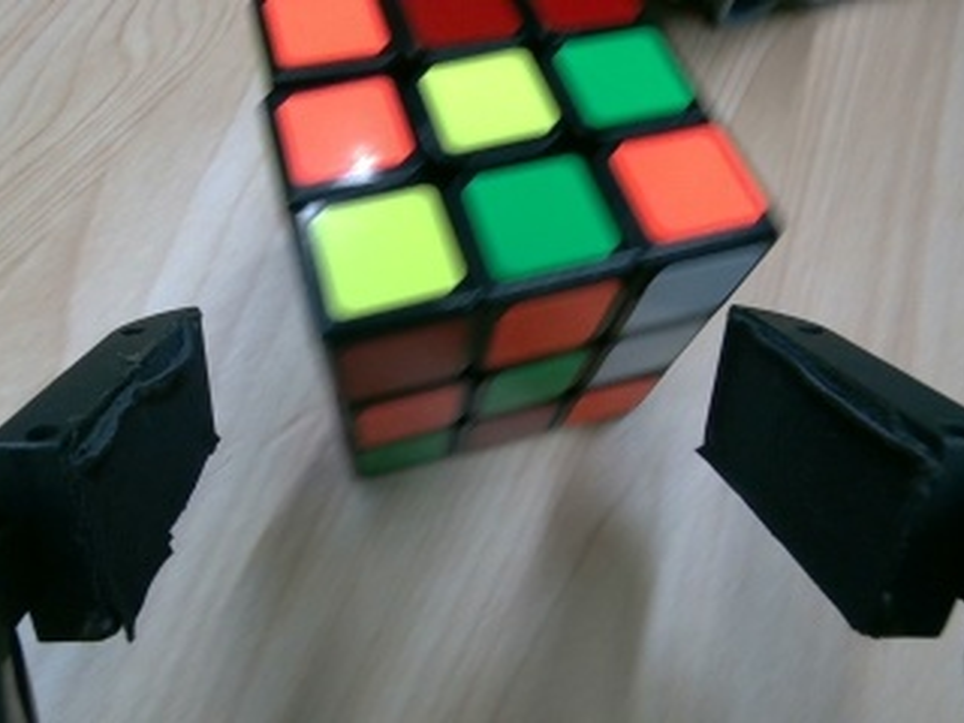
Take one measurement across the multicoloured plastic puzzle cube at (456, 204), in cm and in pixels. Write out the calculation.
Actual size ≈ 5.5 cm
Edge pixels: (300, 242), (727, 139)
Apparent size = sqrt((727 - 300)^2 + (242 - 139)^2) = 439 px
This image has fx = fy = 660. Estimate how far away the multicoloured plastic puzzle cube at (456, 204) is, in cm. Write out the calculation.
Depth = focal length * actual size / apparent size = 660 * 5.5 / 439 = 8.3 cm
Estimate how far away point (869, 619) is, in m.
0.07
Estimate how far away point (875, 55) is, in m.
0.17
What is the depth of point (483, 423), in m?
0.11
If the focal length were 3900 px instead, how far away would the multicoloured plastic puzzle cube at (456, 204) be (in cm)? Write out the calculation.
Depth = focal length * actual size / apparent size = 3900 * 5.5 / 439 = 48.9 cm
